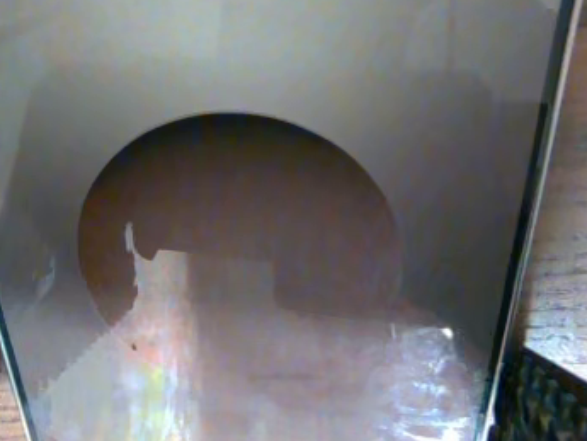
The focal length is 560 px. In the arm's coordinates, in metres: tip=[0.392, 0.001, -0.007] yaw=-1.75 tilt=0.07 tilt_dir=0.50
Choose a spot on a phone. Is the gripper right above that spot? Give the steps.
Phone: at (247, 213)
Going straight down, the gripper lands at: (246, 374)
Gap right in the image ~ -0.001 m
Gap up in the image ~ 0.031 m
Image right, in the arm's axes = (cos(yaw), sin(yaw)) = (cos(-1.75), sin(-1.75)) = (-0.178, -0.984)
Image up, in the arm's axes = (-sin(yaw), cos(yaw)) = (0.984, -0.178)
Move = gap right * image right + gap up * image up = -0.001 * (-0.178, -0.984) + 0.031 * (0.984, -0.178) = (0.031, -0.005) m
Goal = tip + move = (0.392, 0.001) + (0.031, -0.005) = (0.423, -0.004) m
Length of the move = sqrt(0.031**2 + (-0.005)**2) = 0.031 m
Lined up (within 0.02 m)? 0.031 >= 0.02, so no
